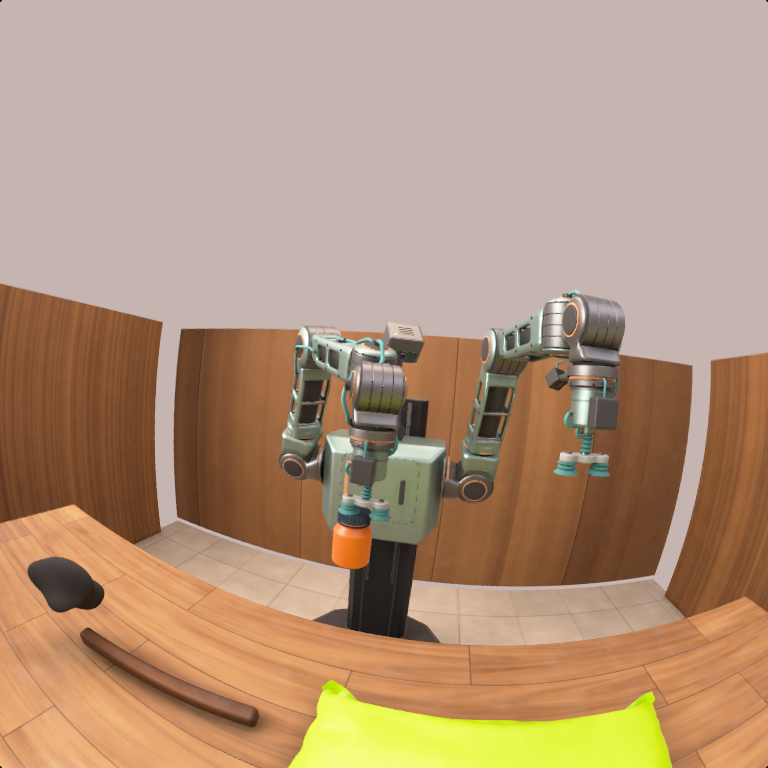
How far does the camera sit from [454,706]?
0.317 metres

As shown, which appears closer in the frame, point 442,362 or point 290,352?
point 442,362

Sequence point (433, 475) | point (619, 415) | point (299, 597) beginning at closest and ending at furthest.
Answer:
point (433, 475) < point (299, 597) < point (619, 415)

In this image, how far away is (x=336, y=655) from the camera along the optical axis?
432 millimetres

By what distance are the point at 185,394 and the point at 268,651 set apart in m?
2.229

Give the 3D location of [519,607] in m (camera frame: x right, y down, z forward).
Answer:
(0.797, 1.315, 1.491)

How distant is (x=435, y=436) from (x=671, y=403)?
164.3cm

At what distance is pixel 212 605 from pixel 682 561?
2.419 m

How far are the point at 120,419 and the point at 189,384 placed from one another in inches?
25.92

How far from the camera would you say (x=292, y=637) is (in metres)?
0.463

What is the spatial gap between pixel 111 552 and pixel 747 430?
8.573ft

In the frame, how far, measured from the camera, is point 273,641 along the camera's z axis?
1.448 ft

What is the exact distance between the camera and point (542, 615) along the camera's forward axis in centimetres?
138.1

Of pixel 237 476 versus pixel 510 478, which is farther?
pixel 237 476

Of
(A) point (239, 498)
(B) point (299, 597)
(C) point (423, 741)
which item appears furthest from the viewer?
(A) point (239, 498)

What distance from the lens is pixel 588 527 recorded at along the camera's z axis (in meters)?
1.657

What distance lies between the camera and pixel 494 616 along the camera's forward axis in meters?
1.429

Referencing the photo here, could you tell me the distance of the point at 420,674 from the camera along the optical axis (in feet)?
1.297

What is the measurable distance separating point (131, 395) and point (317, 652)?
1987 millimetres

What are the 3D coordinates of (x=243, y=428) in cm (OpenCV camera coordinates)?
(-95.7, 30.3, 206.9)

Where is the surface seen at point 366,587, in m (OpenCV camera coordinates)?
(-0.062, 0.723, 1.004)

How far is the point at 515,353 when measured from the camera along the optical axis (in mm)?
552

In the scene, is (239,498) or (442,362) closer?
(442,362)
